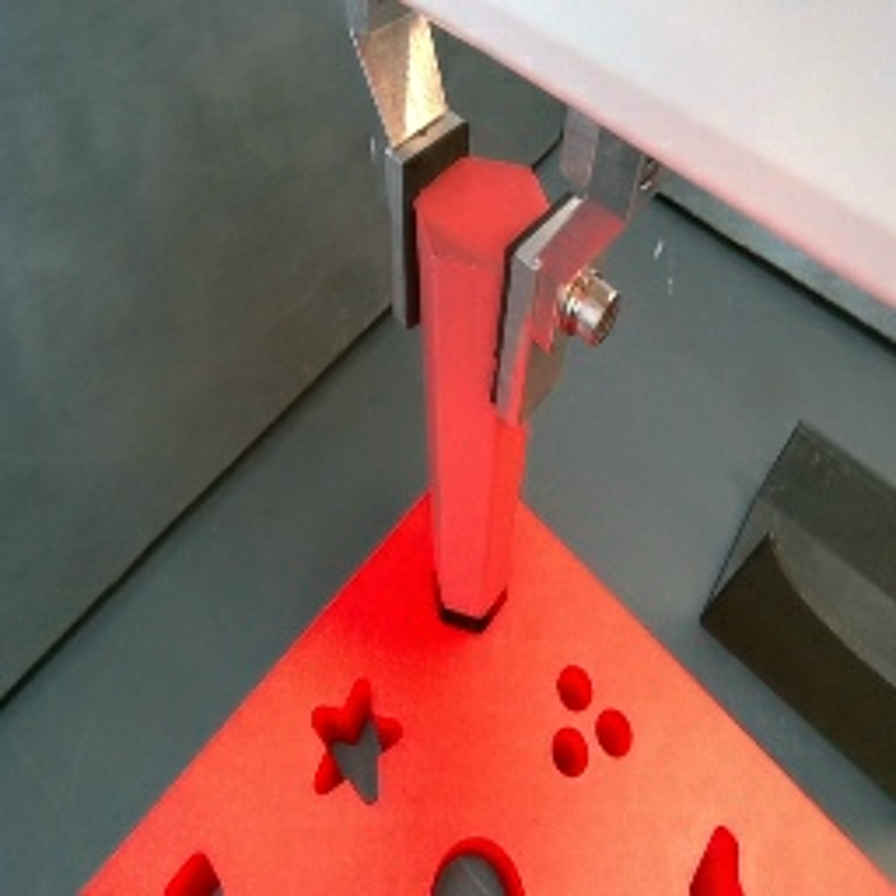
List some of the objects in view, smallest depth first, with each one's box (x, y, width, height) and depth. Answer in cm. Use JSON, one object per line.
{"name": "red board with holes", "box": [84, 500, 808, 396], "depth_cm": 23.3}
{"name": "black block", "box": [704, 424, 192, 374], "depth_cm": 24.2}

